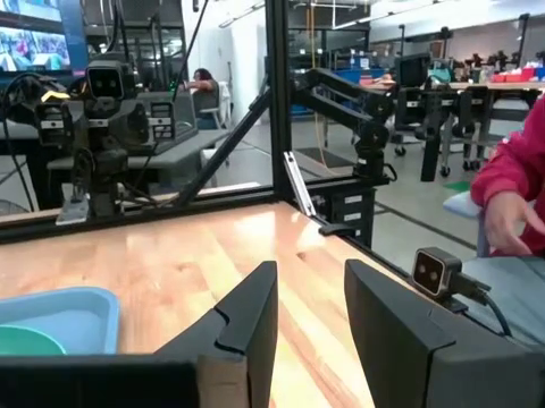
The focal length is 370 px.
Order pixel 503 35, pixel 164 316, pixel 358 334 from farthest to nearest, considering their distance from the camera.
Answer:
1. pixel 503 35
2. pixel 164 316
3. pixel 358 334

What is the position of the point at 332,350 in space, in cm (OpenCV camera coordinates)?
(5.9, 14.5, 35.9)

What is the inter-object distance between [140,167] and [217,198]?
25.6 cm

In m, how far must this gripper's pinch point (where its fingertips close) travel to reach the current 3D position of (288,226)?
0.577

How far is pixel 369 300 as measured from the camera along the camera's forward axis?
83 mm

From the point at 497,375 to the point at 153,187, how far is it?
952 mm

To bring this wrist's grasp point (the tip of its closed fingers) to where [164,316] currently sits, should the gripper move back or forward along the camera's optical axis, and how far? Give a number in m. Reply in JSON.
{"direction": "forward", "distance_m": 0.313}

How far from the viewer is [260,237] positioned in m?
0.641

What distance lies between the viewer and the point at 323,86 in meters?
0.949

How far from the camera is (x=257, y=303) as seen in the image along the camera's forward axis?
77mm

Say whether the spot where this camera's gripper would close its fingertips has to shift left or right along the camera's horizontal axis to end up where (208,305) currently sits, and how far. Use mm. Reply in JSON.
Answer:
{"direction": "left", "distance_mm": 88}

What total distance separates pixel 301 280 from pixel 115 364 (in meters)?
0.469

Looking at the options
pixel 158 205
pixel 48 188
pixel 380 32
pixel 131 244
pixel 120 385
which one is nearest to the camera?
pixel 120 385

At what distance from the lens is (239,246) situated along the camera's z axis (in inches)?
23.87

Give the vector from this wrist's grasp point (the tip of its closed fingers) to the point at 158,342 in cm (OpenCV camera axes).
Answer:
(-12.9, 12.4, 26.9)

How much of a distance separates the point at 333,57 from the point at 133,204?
488.8 centimetres

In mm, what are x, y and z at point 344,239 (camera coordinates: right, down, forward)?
(121, 60, 620)

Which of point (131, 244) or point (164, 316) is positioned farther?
point (131, 244)

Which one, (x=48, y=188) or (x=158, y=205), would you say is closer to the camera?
(x=158, y=205)

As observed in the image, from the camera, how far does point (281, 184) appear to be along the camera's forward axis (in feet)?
2.688

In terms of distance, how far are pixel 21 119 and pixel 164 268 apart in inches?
18.74

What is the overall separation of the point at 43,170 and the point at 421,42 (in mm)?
5050

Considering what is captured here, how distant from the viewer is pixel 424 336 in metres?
0.062

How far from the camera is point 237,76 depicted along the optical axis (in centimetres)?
512.2

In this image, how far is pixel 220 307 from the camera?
2.96 inches

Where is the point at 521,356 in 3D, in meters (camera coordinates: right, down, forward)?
(0.027, 0.017, 0.040)

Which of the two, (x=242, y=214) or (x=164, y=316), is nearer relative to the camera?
(x=164, y=316)
